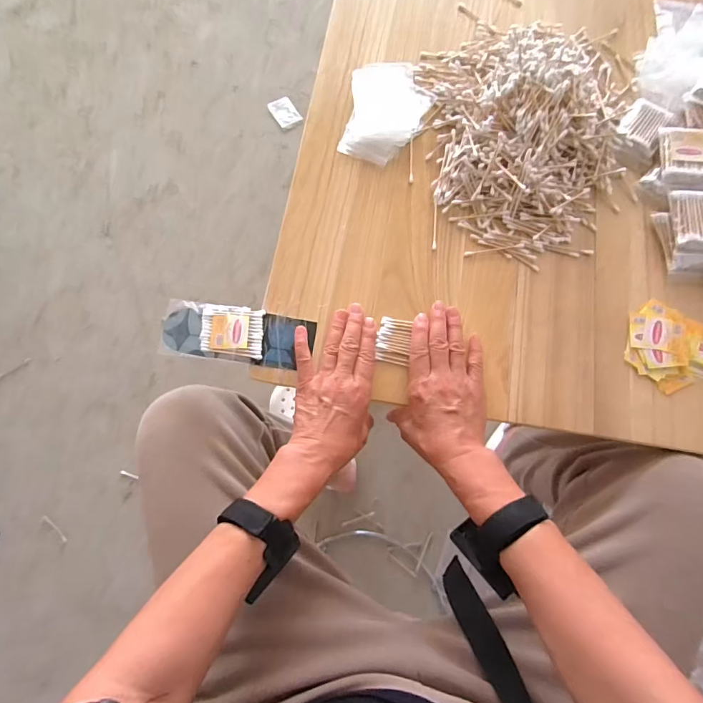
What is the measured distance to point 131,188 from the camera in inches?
43.08

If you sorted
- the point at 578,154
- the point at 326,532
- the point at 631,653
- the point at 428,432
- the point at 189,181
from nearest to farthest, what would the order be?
the point at 631,653 → the point at 428,432 → the point at 578,154 → the point at 326,532 → the point at 189,181

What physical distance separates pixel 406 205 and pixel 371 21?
0.307 meters

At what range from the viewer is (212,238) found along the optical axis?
107.5cm

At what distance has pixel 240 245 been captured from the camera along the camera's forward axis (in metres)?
1.068

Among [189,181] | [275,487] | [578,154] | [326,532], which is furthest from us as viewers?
[189,181]

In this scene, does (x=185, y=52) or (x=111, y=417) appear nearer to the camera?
(x=111, y=417)

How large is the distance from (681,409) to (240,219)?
3.244 feet

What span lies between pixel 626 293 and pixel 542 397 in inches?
6.63

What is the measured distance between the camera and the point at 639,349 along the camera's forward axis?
0.480 metres

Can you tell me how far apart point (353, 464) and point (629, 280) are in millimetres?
611

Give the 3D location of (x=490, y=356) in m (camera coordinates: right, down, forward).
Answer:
(0.159, 0.005, 0.483)

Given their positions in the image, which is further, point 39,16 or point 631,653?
point 39,16

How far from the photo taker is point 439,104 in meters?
0.558

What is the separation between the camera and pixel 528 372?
0.481m

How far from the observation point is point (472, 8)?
1.994 ft

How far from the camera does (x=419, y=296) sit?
1.636 ft

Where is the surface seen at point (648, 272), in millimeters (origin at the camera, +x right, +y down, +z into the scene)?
(361, -97, 511)

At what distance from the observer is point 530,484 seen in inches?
27.64

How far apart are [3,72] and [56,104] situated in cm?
19.3

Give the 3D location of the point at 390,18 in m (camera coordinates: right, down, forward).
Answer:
(0.057, -0.490, 0.604)

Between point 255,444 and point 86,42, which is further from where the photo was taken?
point 86,42

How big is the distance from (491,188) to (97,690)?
57.4 cm
